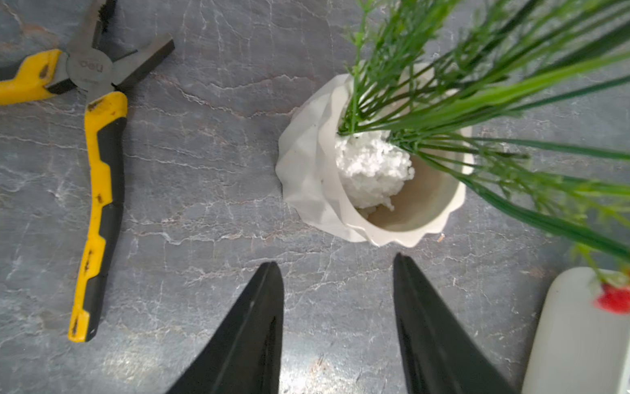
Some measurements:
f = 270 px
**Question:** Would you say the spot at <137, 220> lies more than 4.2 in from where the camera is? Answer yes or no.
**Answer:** yes

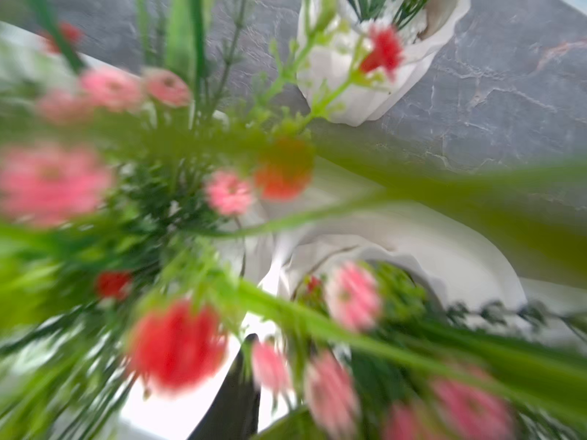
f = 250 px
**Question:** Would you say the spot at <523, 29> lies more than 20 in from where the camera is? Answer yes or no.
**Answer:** no

